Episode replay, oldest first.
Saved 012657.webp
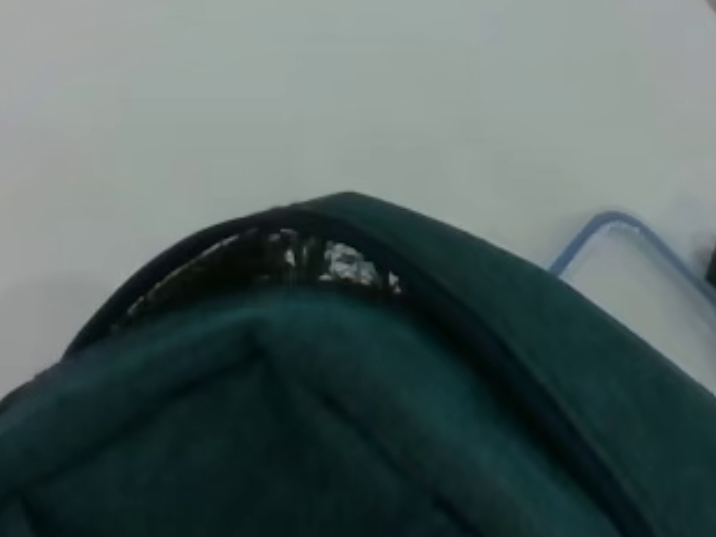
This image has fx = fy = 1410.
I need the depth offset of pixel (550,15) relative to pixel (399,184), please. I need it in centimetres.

16.1 cm more distance.

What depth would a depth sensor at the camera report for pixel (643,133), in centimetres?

It's about 68.3 cm away.

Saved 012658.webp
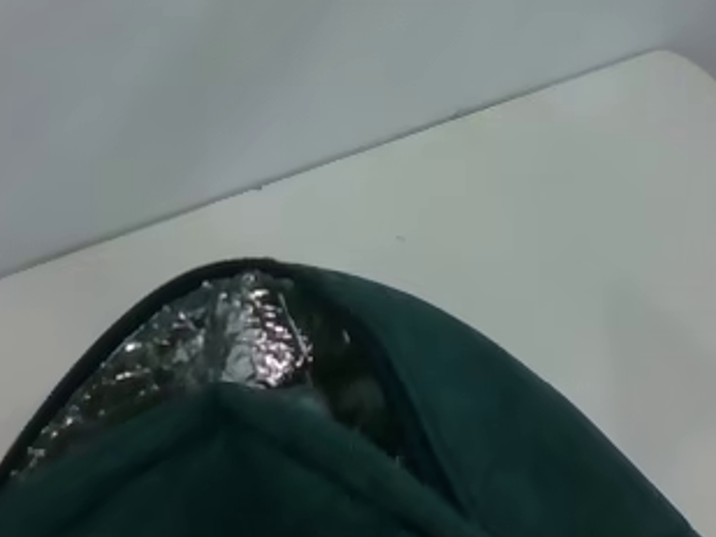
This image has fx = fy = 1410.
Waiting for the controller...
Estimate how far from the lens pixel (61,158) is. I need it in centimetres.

Roughly 42.8 cm.

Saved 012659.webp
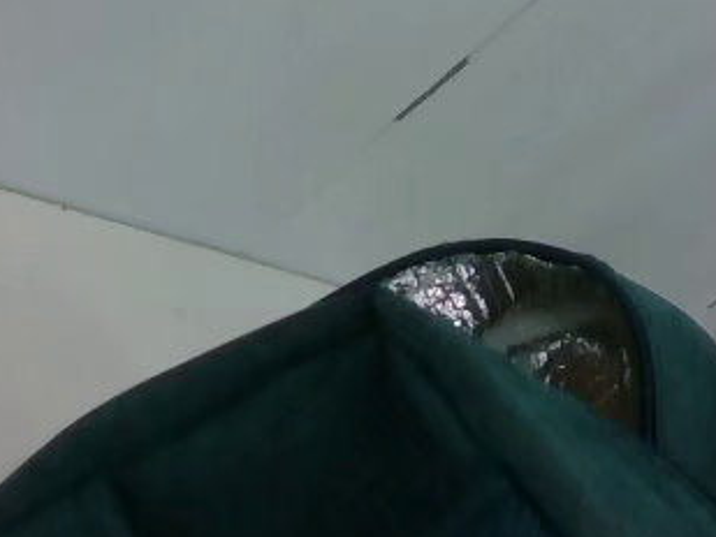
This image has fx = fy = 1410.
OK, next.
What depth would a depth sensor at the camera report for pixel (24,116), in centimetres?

Approximately 49.5 cm.

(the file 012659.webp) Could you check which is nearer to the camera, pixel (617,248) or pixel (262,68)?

That's pixel (262,68).

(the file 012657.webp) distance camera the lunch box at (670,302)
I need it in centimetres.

Looks like 60.8 cm.

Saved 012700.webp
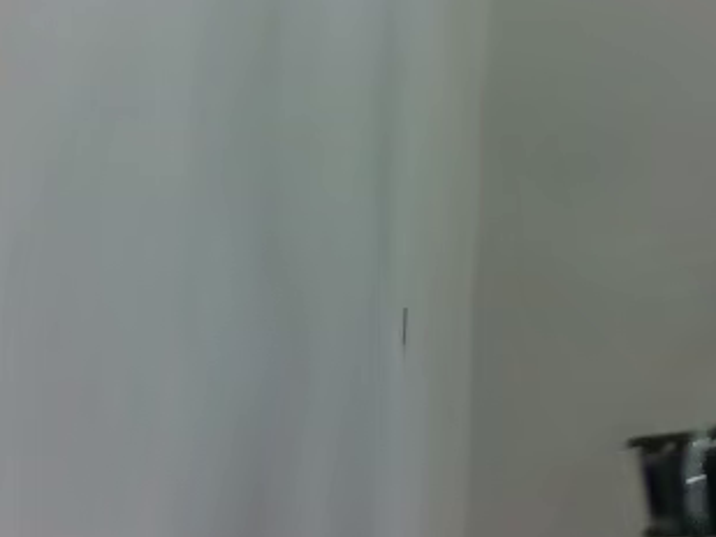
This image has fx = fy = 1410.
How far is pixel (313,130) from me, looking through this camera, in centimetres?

Maybe 109.2 cm.

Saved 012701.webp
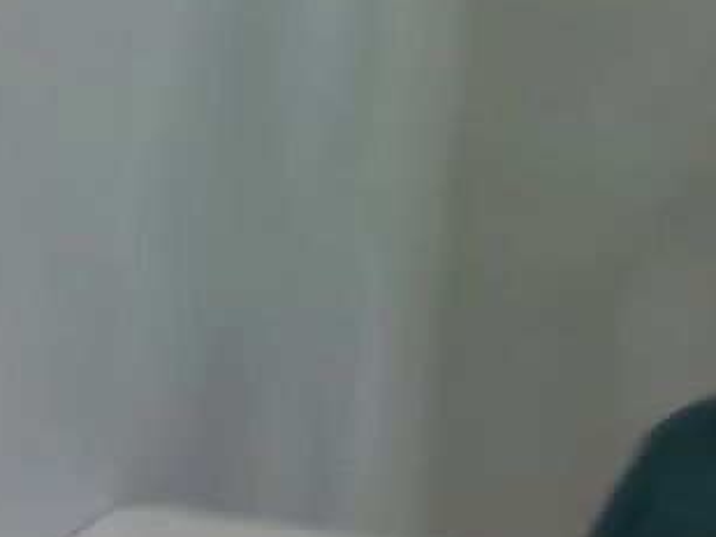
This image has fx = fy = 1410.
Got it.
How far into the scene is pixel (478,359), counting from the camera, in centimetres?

Estimated at 178.4 cm.

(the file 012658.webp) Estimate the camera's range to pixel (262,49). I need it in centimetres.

Depth: 46.8 cm.

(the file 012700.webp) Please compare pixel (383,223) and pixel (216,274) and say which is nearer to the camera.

Pixel (216,274) sits closer.

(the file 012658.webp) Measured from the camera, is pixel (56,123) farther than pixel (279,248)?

no

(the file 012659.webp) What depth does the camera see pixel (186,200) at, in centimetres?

It's about 61.4 cm away.

